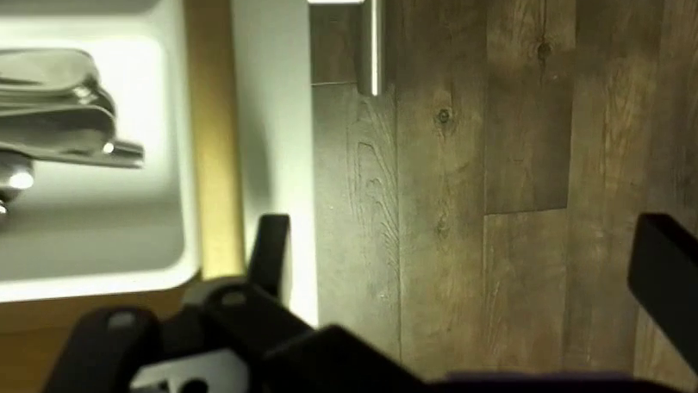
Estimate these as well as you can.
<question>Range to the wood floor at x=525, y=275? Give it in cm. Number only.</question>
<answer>113.1</answer>
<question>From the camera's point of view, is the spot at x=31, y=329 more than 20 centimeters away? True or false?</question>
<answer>true</answer>
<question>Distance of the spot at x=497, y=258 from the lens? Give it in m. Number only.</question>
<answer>1.114</answer>
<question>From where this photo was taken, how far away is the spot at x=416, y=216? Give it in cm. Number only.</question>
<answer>107.0</answer>
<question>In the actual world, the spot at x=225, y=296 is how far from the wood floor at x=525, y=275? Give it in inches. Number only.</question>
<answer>42.4</answer>
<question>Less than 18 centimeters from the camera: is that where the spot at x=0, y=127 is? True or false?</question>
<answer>false</answer>
